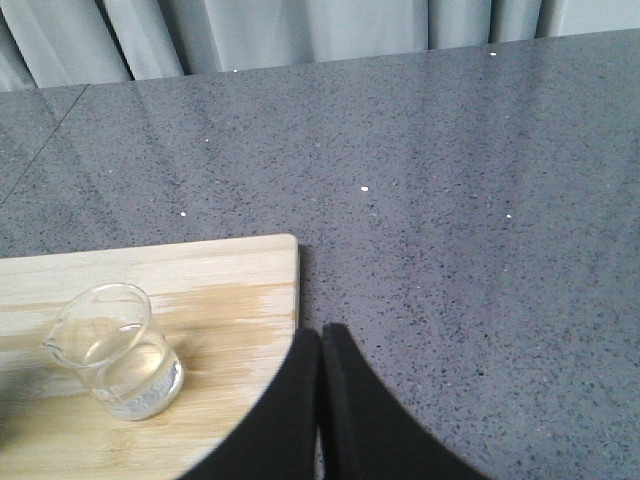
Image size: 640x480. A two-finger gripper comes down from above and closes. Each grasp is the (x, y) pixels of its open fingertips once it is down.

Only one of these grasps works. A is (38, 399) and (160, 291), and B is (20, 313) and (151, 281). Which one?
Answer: A

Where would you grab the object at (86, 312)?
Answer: [[53, 402], [181, 313]]

